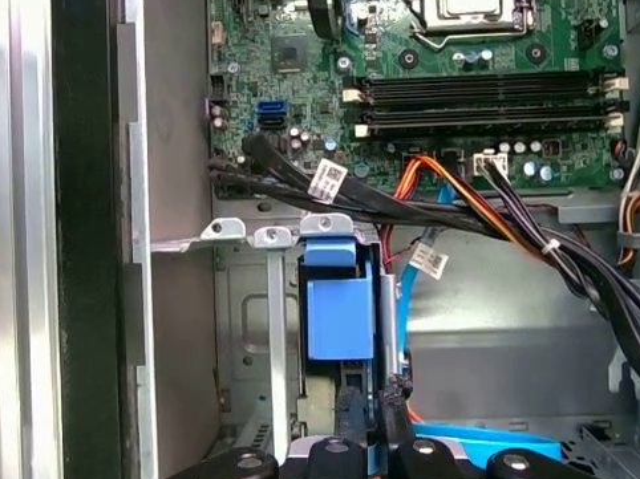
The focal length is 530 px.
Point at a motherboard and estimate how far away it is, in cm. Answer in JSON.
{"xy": [399, 20], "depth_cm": 31.2}
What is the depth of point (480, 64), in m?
0.31
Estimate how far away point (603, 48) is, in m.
0.31
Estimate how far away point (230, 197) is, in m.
0.32
